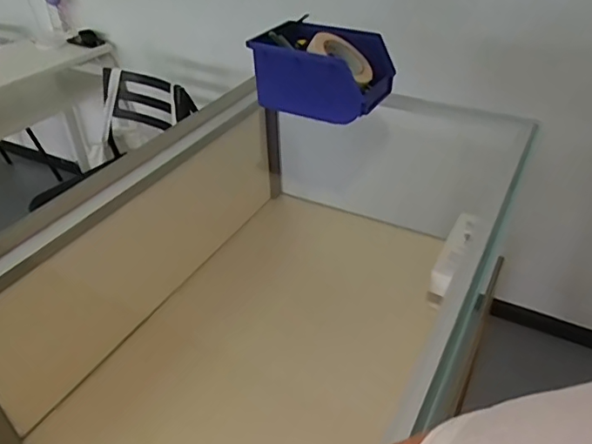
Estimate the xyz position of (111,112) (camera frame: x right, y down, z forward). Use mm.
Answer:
(-658, -391, 1827)

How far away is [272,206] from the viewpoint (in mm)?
1185

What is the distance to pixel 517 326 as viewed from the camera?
1.69 meters

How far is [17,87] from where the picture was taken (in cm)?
218.8

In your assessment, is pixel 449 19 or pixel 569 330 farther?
pixel 569 330

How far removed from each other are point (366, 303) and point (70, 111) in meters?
1.75

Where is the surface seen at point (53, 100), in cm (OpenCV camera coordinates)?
(-107.0, -53.6, 225.4)

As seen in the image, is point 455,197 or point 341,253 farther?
point 341,253

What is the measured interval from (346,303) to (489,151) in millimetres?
522

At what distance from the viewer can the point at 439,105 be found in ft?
2.83

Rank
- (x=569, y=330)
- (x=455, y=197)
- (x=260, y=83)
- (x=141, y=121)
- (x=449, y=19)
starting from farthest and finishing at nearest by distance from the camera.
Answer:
1. (x=141, y=121)
2. (x=569, y=330)
3. (x=449, y=19)
4. (x=455, y=197)
5. (x=260, y=83)

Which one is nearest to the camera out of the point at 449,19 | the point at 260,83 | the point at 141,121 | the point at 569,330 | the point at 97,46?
the point at 260,83

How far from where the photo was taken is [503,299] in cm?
166.0

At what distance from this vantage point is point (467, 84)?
822 millimetres

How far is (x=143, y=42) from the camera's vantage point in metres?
2.04

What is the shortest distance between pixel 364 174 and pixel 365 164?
0.03 metres

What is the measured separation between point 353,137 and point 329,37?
0.21 meters

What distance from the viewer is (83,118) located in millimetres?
2324

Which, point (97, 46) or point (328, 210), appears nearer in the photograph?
point (328, 210)

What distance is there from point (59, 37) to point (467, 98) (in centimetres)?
178.7

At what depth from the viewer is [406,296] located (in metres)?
1.17

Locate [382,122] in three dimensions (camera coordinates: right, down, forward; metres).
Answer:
(0.159, -0.183, 0.940)

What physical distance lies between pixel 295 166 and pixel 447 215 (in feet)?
1.09
